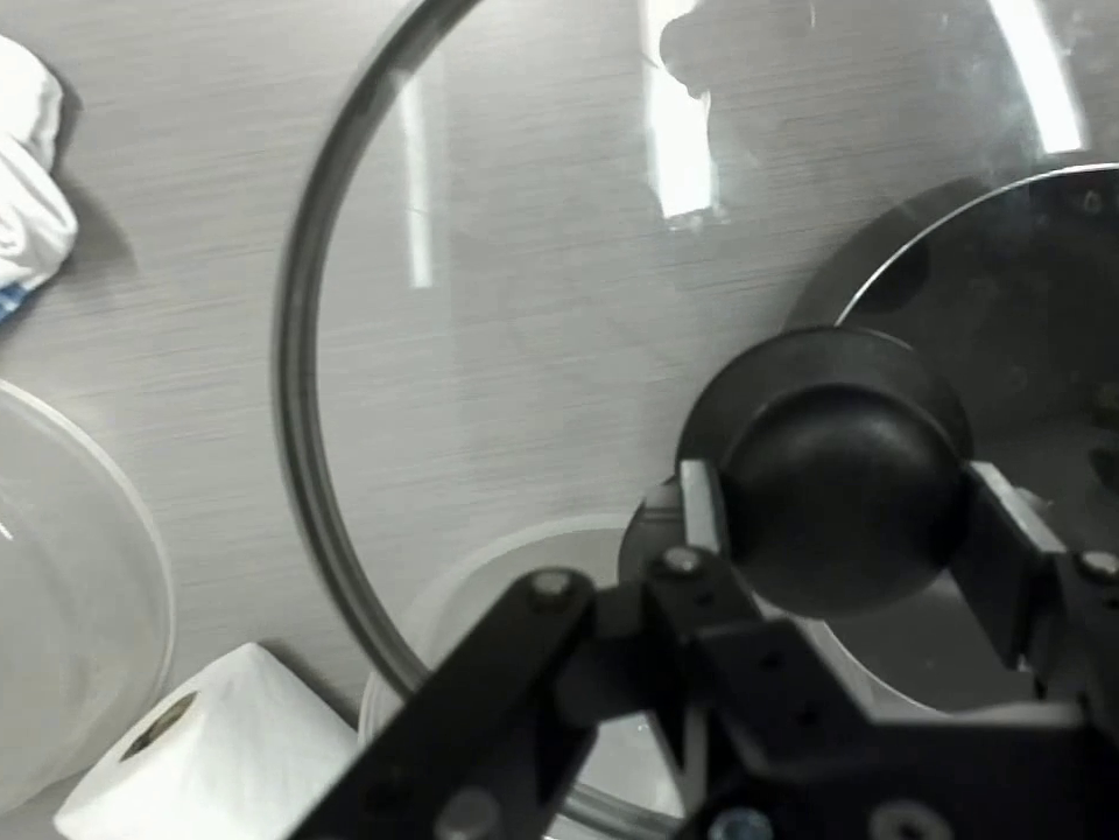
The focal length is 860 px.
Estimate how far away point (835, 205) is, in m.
0.42
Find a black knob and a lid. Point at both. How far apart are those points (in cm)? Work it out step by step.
Black knob: pixel (828, 427), depth ≈ 14.5 cm
Lid: pixel (50, 593), depth ≈ 44.8 cm
Difference across the image ≈ 36.4 cm
Depth difference = 44.8 - 14.5 = 30.3 cm
Total distance = √(difference across the image² + depth difference²) = √(36.4² + 30.3²) = 47.4 cm
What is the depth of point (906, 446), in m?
0.14
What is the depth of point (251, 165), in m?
0.41
